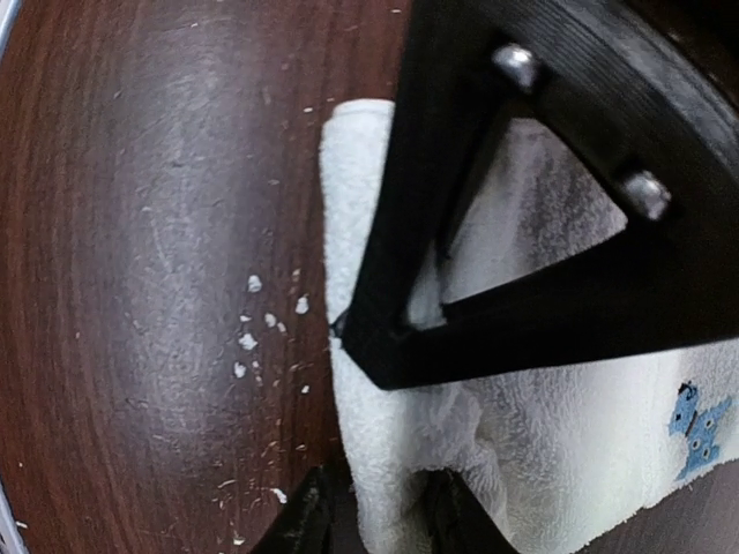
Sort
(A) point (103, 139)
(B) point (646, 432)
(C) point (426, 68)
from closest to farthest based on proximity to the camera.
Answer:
1. (C) point (426, 68)
2. (A) point (103, 139)
3. (B) point (646, 432)

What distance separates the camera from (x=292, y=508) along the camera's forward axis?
0.07 m

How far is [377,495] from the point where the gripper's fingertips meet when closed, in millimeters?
8

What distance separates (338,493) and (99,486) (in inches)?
3.07

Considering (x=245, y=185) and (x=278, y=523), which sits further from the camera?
(x=245, y=185)

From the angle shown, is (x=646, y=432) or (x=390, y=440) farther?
(x=646, y=432)

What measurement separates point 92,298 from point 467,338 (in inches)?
3.80

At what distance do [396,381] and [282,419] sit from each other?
0.134 feet

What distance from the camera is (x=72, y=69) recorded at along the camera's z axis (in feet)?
0.27

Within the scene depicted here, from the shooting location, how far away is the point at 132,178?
0.292 feet

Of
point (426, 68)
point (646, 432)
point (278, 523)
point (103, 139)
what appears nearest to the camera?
point (426, 68)

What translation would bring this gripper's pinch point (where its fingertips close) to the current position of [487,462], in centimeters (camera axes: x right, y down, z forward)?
(3.0, -0.2, 0.6)

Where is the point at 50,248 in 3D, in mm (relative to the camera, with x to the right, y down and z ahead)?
(-94, -7, 86)

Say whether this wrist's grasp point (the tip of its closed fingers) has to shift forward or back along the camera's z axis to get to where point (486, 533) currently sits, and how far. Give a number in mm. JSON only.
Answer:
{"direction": "back", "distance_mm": 32}

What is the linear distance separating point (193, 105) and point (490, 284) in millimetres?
92

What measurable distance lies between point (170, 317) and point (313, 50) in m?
0.08

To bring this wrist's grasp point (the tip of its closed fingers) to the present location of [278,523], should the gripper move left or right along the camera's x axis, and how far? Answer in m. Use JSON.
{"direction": "left", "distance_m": 0.020}

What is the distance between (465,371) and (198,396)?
0.235 ft

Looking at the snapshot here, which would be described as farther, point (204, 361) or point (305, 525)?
point (204, 361)

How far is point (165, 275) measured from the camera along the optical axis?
0.09 m

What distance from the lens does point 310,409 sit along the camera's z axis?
9.9cm

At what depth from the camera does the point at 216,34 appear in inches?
3.53

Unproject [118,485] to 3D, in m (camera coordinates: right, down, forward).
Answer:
(-0.080, 0.066, 0.091)

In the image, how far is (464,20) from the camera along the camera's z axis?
0.04 meters

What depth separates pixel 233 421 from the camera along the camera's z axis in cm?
9.6

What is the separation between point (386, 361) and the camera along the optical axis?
7.5 centimetres

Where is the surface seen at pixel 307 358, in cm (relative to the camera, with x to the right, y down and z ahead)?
(-1.7, 2.1, 9.8)
